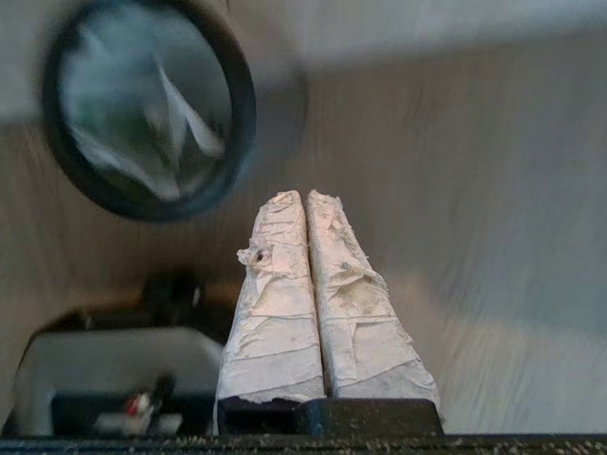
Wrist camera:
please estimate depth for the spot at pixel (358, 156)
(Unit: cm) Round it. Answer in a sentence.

The spot at pixel (358, 156) is at a depth of 65 centimetres.

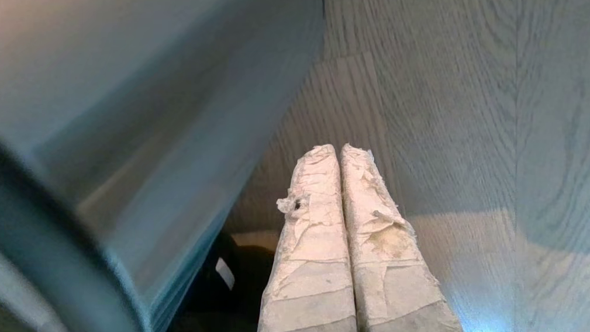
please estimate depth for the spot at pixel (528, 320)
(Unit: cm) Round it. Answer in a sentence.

The spot at pixel (528, 320) is at a depth of 55 centimetres.

